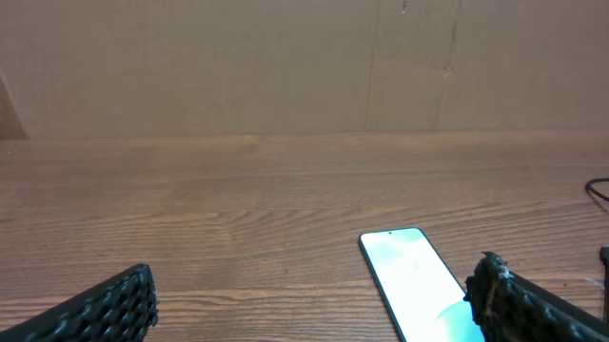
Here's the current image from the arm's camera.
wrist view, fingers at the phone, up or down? Down
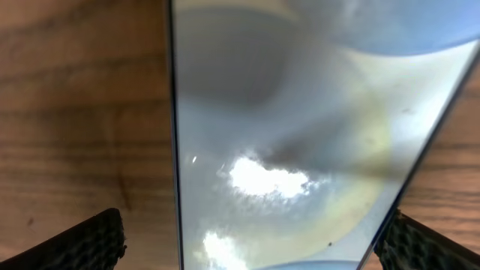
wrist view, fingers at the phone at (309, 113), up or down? Up
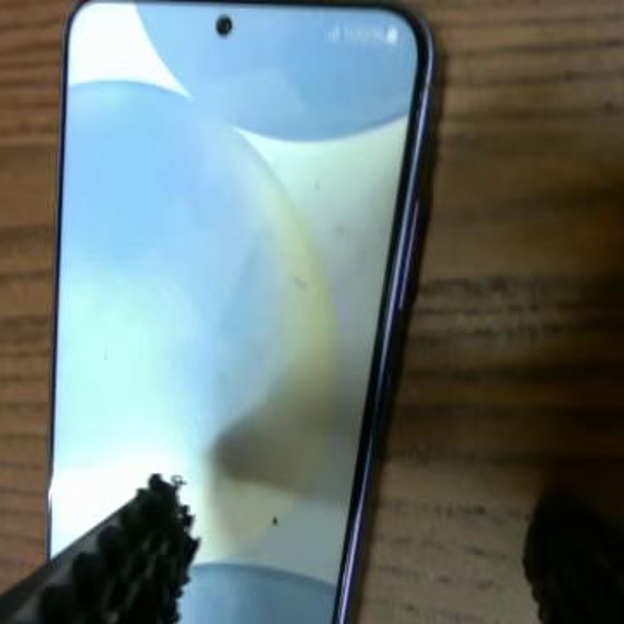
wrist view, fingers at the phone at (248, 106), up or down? Up
